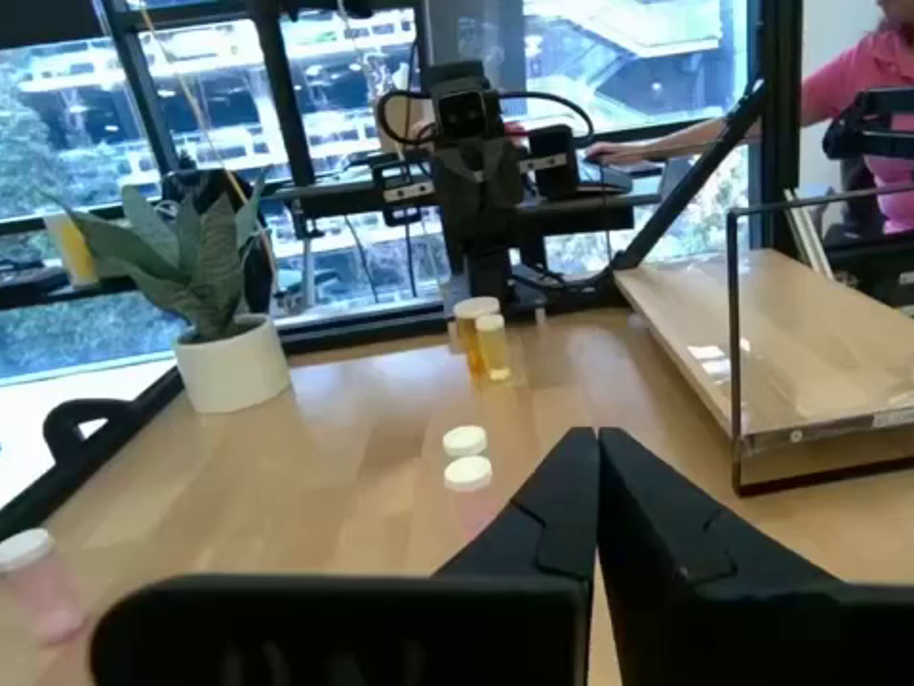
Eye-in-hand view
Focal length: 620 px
At full length, the pink bottle seen at column 25, row 561 measures close to 6 cm.
The potted plant appears at a camera distance of 57 cm.
